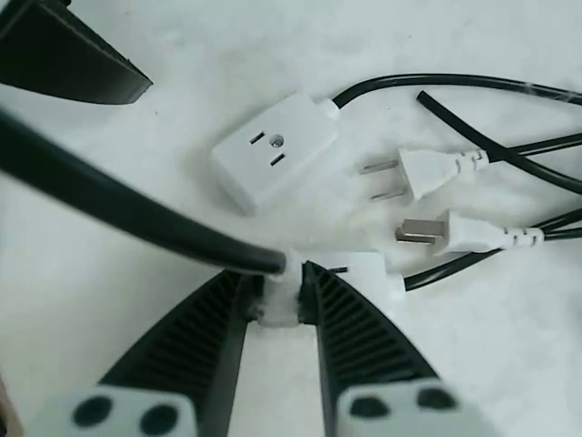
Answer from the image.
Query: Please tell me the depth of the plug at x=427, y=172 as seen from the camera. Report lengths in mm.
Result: 170 millimetres
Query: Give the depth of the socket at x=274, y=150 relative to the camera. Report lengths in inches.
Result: 6 inches
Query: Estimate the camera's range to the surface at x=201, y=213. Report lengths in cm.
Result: 18 centimetres
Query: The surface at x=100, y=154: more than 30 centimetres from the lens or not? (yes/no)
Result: no
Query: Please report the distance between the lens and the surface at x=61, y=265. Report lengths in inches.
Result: 7 inches
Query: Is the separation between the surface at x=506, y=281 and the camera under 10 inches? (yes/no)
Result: yes
